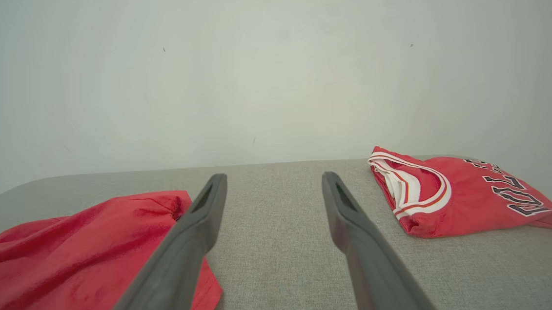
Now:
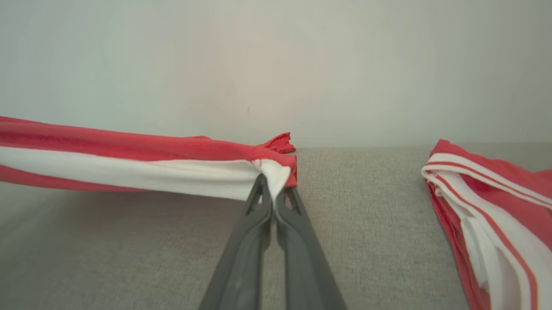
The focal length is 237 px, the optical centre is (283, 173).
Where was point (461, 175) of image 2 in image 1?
[385, 160]
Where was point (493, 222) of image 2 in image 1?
[397, 174]
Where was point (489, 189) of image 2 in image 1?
[397, 165]
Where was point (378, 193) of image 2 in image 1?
[347, 175]
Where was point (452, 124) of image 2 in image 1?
[389, 148]
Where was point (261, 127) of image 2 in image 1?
[263, 152]
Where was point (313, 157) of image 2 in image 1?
[307, 162]
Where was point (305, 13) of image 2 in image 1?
[297, 80]
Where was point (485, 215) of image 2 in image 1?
[394, 172]
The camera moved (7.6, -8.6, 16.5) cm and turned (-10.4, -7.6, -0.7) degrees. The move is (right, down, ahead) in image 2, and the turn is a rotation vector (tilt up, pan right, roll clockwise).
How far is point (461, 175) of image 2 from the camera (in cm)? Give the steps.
Same point in image 1: (385, 160)
Lens distortion: small
Without the rotation = (385, 160) rotated by (10.4, 7.6, 0.7) degrees = (429, 115)
Disparity in y = 115 - 175 = -60 px
Pixels from centre = 115 - 173 = -58 px
Depth = (focal length · move down - pixels from centre · move ahead) / disparity = (237 · (-8.6) - (-58) · 16.5) / (-60) = (-2038.2 - (-957)) / (-60) = -1081.2 / (-60) = 18.0 cm
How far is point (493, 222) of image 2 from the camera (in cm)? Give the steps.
Same point in image 1: (397, 174)
Lens distortion: too large to triangulate
Depth ≈ 14.5 cm
